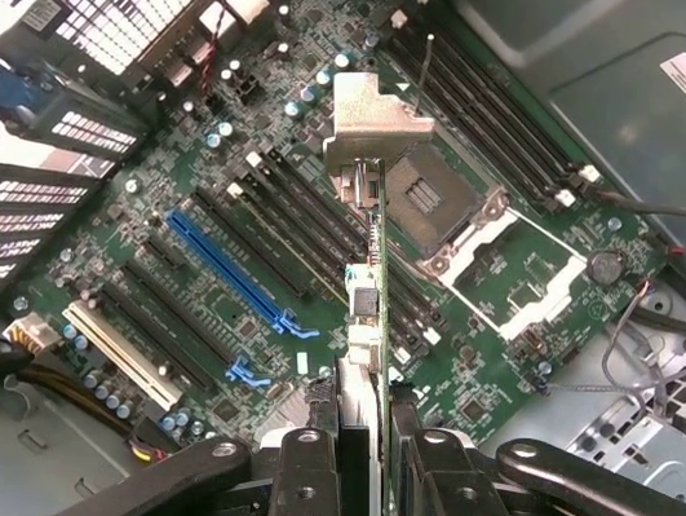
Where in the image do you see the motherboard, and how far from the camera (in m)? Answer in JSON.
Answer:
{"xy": [178, 168], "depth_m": 0.305}

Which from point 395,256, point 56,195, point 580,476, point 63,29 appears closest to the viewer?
point 580,476

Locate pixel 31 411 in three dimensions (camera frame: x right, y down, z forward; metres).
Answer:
(-0.170, 0.084, 0.272)

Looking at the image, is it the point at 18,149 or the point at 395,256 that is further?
the point at 395,256

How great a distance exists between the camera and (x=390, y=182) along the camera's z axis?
0.310m

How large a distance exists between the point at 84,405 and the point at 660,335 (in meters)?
0.379

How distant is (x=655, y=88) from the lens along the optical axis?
0.230 metres

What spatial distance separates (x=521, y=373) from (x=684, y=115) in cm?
17.4

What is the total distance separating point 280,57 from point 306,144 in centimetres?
5.3

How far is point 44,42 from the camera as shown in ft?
0.638

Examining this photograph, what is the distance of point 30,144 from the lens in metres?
0.210

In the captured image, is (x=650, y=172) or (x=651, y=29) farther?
(x=650, y=172)

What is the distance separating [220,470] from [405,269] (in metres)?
0.231

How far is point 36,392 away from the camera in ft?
0.924

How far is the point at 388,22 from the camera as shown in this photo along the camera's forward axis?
0.959 feet

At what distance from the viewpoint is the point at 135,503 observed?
0.084 metres

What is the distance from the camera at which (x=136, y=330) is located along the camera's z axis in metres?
0.310

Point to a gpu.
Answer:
(366, 322)

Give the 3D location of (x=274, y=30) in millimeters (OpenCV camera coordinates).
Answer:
(-41, -136, 300)
